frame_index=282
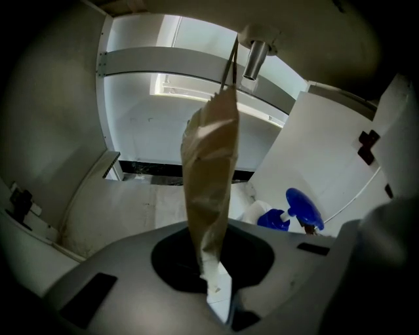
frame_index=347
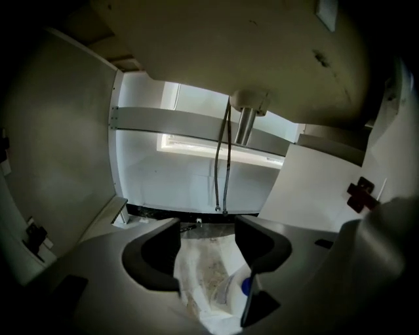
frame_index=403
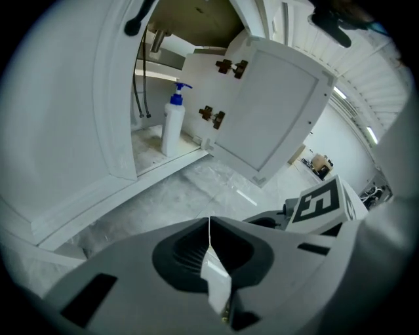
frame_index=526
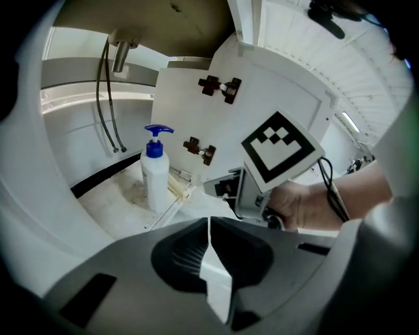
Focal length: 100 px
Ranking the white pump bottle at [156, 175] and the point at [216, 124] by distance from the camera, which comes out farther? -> The point at [216, 124]
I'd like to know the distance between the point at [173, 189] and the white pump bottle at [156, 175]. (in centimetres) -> 15.7 centimetres
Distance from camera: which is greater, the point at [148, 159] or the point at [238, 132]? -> The point at [238, 132]
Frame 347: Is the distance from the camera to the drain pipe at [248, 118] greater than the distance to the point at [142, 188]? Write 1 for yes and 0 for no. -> 0
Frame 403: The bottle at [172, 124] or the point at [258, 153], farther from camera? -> The point at [258, 153]
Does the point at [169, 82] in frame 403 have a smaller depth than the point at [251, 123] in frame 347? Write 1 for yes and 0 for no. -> 0
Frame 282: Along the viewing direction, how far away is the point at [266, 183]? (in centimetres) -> 27.0 centimetres
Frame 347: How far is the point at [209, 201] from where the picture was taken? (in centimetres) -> 51.8 centimetres
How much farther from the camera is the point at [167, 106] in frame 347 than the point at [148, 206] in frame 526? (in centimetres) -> 13.8 centimetres
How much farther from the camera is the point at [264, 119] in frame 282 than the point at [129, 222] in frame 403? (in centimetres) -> 15.6 centimetres
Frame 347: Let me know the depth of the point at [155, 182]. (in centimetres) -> 43.4 centimetres
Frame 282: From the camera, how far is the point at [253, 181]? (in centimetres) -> 32.4 centimetres
